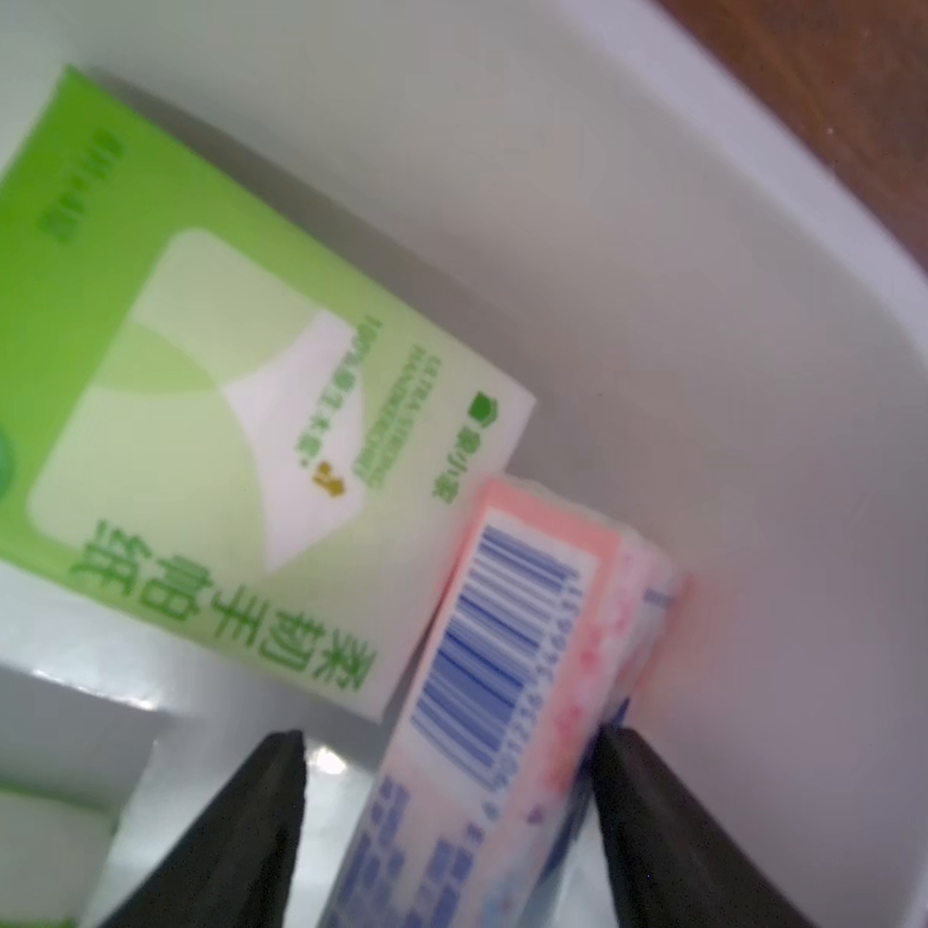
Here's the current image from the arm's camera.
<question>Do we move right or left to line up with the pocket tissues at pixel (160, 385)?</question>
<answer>left</answer>
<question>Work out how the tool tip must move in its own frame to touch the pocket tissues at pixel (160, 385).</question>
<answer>0.042 m to the left; 0.065 m up; 0.007 m forward</answer>
